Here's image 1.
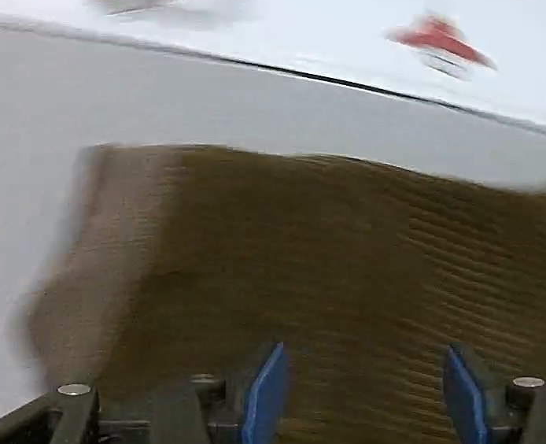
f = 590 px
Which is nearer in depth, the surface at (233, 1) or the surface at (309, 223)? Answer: The surface at (309, 223).
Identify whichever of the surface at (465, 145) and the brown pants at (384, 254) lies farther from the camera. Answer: The surface at (465, 145).
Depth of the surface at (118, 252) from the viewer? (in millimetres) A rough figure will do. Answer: Roughly 238 millimeters.
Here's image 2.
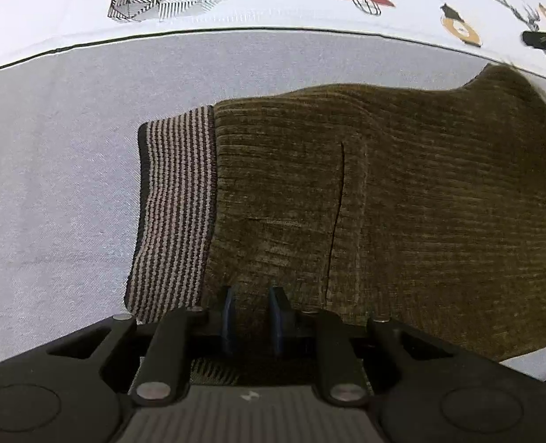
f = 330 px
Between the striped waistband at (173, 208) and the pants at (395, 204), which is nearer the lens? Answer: The striped waistband.
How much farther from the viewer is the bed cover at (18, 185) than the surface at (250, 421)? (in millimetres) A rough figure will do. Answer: Roughly 151 millimeters.
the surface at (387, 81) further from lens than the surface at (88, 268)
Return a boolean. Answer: True
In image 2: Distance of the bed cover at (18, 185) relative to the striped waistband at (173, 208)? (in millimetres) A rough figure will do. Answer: Roughly 161 millimeters.
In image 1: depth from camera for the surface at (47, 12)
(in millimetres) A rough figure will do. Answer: Roughly 377 millimeters.
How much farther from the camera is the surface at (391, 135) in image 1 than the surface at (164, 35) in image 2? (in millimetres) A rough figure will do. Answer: 105 millimeters.
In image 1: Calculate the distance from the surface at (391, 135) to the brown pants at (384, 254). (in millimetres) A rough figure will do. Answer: Roughly 120 millimeters.
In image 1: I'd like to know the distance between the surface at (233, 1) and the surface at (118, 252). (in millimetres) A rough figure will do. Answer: Roughly 248 millimeters.
